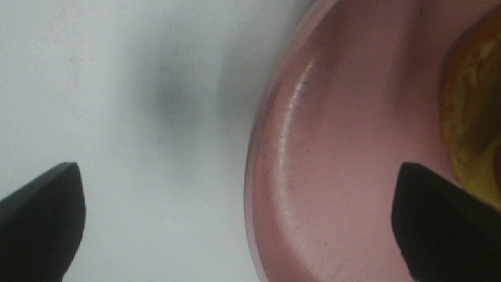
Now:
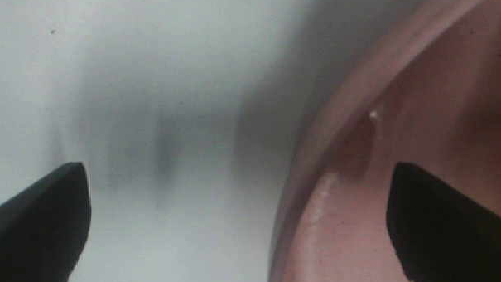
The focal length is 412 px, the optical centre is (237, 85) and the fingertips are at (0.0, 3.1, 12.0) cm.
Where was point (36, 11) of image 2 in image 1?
out of view
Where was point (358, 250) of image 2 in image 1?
[320, 176]
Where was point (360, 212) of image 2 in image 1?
[320, 142]
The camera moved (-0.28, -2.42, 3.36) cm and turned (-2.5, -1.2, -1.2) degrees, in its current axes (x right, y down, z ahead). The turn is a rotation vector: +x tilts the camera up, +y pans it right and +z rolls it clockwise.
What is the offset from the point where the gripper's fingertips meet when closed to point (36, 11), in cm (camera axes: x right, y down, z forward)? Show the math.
In image 1: out of view, so can't triangulate
Depth ≈ 11.0 cm
Right of the camera = (x - centre x) * depth / focal length = (36 - 237) * 11.0 / 412 = -5.4 cm
Down from the camera = (y - centre y) * depth / focal length = (11 - 85) * 11.0 / 412 = -2.0 cm
From the fingertips = (right, down, depth) - fingertips = (-5.4, -2.0, 11.0) - (0.0, 3.1, 12.0) = (-5.4, -5.1, -1.0) cm
Is that point where the fingertips would close? no
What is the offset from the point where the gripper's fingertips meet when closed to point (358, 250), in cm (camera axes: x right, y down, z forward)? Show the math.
In image 1: (320, 176)
Lens distortion: small
With the camera's turn undone = (320, 176) rotated by (2.5, 1.2, 1.2) degrees = (327, 159)
Shift in y = 159 - 250 = -91 px
Pixels from centre = 159 - 85 = 74 px
Depth = (focal length * move down - pixels from centre * move ahead) / shift = (412 * (-2.42) - 74 * 3.36) / (-91) = (-997.04 - 248.64) / (-91) = -1245.68 / (-91) = 13.7 cm
Right of the camera = (x - centre x) * depth / focal length = (358 - 237) * 13.7 / 412 = 4.0 cm
Down from the camera = (y - centre y) * depth / focal length = (250 - 85) * 13.7 / 412 = 5.5 cm
From the fingertips = (right, down, depth) - fingertips = (4.0, 5.5, 13.7) - (0.0, 3.1, 12.0) = (4.0, 2.4, 1.7) cm
Is that point where the fingertips would close? no
